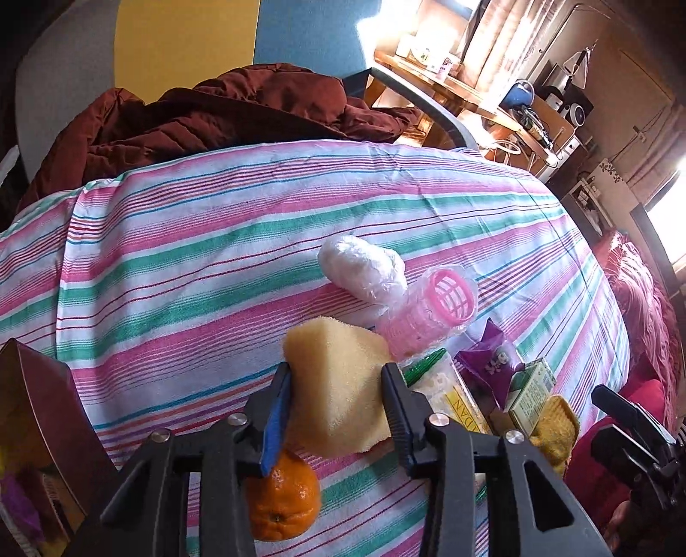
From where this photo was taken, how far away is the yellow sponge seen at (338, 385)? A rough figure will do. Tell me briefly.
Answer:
About 101 millimetres from the camera.
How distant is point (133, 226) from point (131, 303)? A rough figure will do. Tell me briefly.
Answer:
69 millimetres or so.
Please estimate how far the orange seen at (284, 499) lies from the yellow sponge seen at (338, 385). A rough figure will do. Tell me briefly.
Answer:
Roughly 52 millimetres.
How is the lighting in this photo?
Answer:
Bright daylight from windows, with dark areas.
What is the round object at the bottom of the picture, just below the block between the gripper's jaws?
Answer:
It is an orange citrus fruit, like a mandarin.
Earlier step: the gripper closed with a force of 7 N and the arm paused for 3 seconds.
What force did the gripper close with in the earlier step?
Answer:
The gripper closed with a force of 7 N.
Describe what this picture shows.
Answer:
A black gripper holds a pale yellow, sponge-like block over a table with a striped cloth, where an orange fruit, a pink plastic cylinder and other small items lie.
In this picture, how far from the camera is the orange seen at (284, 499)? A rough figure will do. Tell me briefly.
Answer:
About 78 millimetres from the camera.
